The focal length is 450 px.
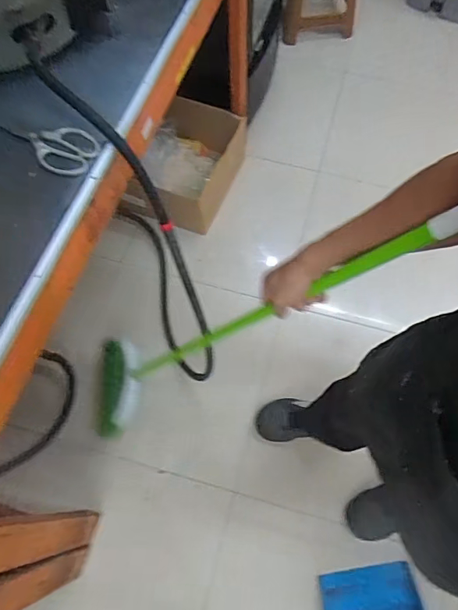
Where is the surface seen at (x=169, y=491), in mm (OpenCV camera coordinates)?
(-160, 520, 1342)

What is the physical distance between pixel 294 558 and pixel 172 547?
0.332 metres

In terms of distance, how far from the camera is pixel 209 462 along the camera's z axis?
1.364 m

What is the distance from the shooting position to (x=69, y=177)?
0.739 m

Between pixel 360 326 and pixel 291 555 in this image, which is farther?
pixel 360 326

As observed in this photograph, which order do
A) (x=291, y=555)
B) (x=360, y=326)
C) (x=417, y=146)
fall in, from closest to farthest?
(x=291, y=555) → (x=360, y=326) → (x=417, y=146)

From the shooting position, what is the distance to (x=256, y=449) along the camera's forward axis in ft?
4.497

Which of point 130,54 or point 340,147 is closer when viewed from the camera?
point 130,54

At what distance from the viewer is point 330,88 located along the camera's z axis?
207.5 cm

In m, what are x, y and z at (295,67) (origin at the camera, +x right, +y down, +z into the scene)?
(0.315, -1.116, 1.990)

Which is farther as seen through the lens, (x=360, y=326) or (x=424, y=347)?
(x=360, y=326)

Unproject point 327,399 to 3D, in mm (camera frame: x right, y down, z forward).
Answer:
(269, 247, 1211)

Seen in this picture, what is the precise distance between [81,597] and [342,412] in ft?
2.617

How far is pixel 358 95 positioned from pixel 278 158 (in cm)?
53.0

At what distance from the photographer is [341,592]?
1.239 metres

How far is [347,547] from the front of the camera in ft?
4.151

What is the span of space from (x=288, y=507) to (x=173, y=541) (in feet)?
1.072

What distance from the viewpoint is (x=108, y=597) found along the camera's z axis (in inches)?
48.20

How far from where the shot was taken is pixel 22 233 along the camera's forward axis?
70.8 cm

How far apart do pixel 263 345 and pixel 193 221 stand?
500 mm

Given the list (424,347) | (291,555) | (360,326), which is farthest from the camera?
(360,326)

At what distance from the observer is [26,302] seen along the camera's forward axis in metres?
0.666

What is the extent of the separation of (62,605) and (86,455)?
34.3 centimetres
